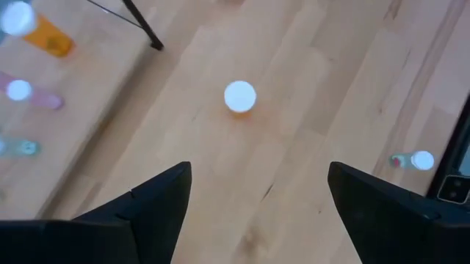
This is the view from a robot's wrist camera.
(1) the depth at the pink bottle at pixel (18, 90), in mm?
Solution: ~292 mm.
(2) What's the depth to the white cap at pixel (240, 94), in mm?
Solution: ~334 mm.
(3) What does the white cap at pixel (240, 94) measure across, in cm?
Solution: ~4.3 cm.
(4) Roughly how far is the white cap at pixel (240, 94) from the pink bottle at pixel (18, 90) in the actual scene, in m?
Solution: ~0.279 m.
